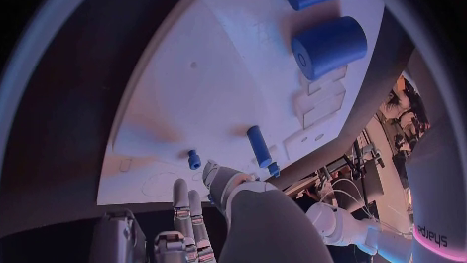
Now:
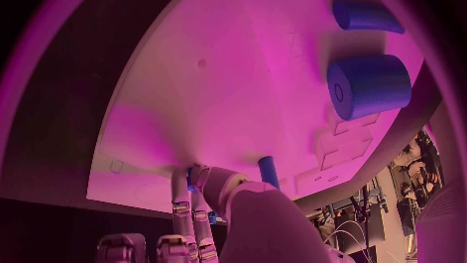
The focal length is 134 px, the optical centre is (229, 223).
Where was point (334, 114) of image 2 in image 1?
[304, 77]
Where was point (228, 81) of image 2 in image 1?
[213, 73]
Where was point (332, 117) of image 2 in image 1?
[304, 80]
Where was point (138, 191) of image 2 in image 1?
[145, 185]
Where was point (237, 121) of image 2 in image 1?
[224, 103]
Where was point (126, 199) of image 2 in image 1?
[134, 197]
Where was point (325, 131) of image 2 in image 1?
[301, 94]
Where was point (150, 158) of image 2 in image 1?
[155, 150]
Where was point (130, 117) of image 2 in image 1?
[137, 117]
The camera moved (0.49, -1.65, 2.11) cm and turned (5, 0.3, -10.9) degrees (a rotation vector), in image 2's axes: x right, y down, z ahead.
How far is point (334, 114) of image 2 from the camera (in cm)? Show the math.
Same point in image 1: (304, 77)
Lens distortion: too large to triangulate
Estimated depth ~ 8.3 cm
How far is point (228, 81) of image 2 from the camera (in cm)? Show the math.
Same point in image 1: (213, 73)
Lens distortion: too large to triangulate
Estimated depth ~ 6.2 cm
